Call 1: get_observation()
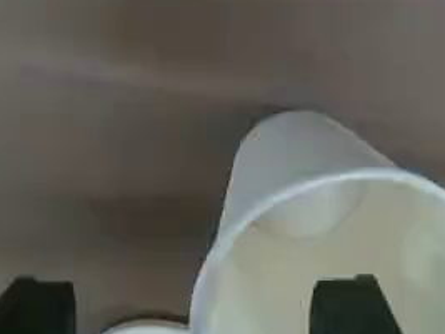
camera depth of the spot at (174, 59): 24.7 centimeters
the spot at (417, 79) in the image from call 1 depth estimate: 25.0 centimeters
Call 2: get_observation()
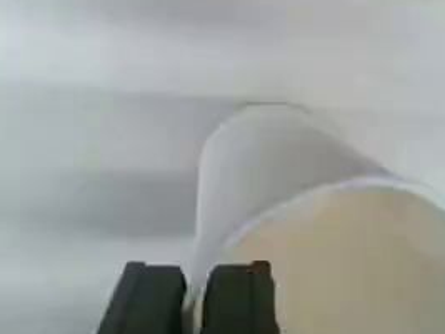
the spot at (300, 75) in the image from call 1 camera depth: 24.9 centimeters
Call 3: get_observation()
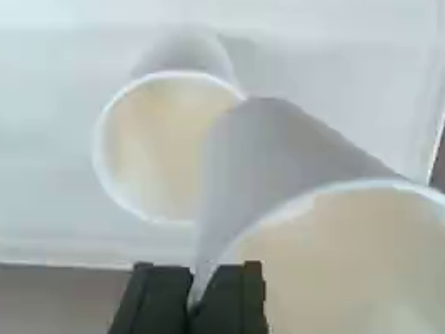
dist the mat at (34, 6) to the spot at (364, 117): 20.9 centimeters
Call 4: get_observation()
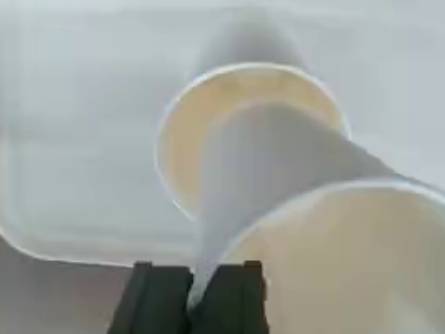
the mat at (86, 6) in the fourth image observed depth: 33.1 centimeters
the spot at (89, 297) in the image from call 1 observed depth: 27.8 centimeters
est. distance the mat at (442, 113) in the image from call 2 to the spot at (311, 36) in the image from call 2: 6.1 centimeters
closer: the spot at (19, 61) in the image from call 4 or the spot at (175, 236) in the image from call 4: the spot at (19, 61) in the image from call 4
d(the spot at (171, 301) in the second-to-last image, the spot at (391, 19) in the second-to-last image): 28.7 centimeters
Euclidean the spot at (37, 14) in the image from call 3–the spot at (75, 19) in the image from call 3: 2.2 centimeters
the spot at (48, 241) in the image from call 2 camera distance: 26.7 centimeters
